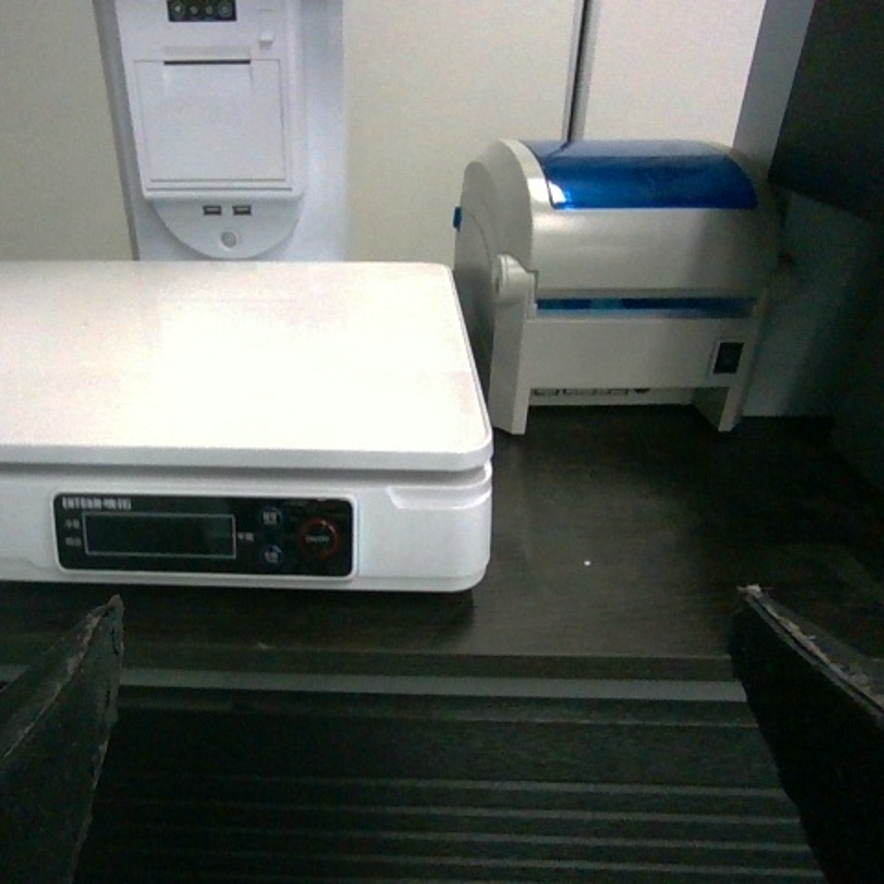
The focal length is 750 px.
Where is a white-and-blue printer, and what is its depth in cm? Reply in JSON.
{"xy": [616, 262], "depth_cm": 44.5}
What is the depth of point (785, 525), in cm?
41.8
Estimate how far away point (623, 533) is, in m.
0.41
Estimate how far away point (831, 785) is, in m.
0.08
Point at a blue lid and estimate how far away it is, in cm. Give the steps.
Position in the image: (673, 188)
Edge pixels: (546, 174), (744, 174)
Size in pixels = 744 - 546 = 198 px
True size: about 12.1 cm
Distance = focal length * true size / size in pixels = 750 * 12.1 / 198 = 45.8 cm
